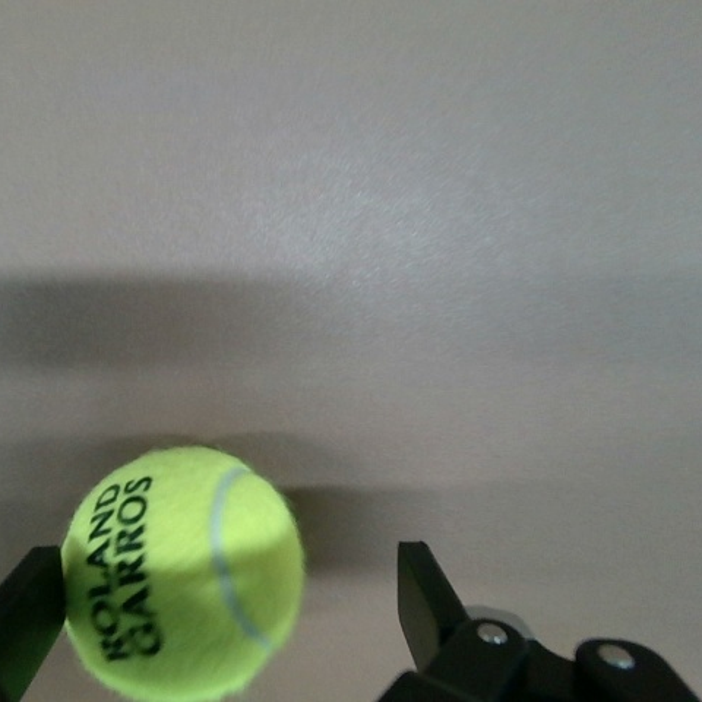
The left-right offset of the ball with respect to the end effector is 10mm to the left.
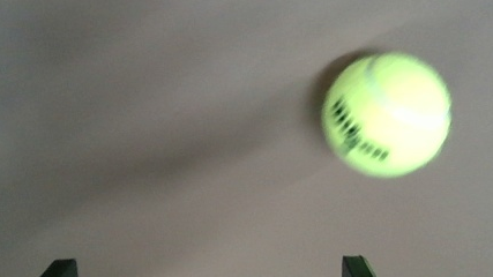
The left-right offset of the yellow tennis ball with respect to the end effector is 88mm to the right.
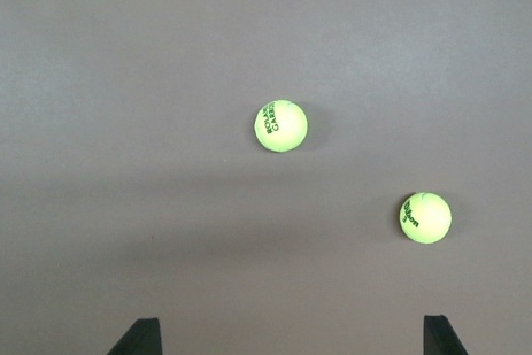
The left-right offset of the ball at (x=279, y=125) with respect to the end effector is 38mm to the left.
